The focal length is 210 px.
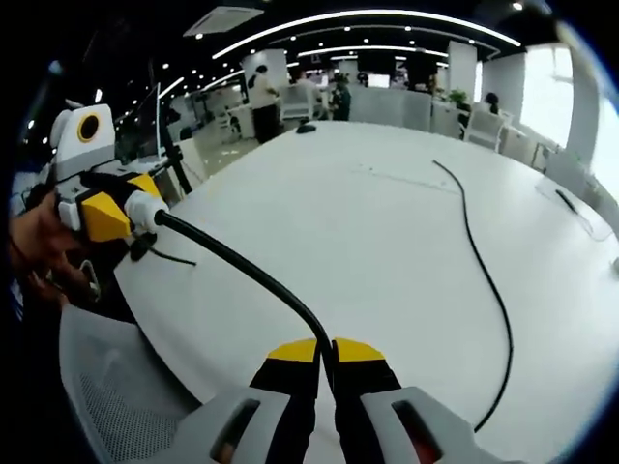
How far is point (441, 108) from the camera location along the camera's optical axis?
2193 millimetres

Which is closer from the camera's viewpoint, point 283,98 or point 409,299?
point 409,299

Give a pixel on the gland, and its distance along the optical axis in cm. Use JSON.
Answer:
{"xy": [143, 209], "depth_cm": 16.8}

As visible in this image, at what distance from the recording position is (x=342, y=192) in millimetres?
446

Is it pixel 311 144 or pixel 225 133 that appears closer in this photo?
pixel 311 144

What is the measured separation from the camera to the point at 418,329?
0.213m

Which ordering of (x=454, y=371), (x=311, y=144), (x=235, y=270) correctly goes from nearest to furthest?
(x=454, y=371)
(x=235, y=270)
(x=311, y=144)

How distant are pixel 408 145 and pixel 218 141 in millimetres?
4554

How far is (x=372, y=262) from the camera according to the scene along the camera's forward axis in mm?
298

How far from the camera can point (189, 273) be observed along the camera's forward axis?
317 millimetres

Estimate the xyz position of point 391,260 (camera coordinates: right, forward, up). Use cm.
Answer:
(11.0, 29.7, -3.1)

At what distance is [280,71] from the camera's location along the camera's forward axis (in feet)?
12.583

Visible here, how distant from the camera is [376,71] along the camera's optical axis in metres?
2.381

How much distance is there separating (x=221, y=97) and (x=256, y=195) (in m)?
5.903

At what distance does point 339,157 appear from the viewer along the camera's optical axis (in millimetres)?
606

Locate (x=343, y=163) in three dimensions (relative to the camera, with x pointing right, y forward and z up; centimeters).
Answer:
(7.2, 56.4, 22.1)

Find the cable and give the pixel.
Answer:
(247, 267)

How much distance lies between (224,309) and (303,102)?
289.0 cm

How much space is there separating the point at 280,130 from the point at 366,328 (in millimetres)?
3631
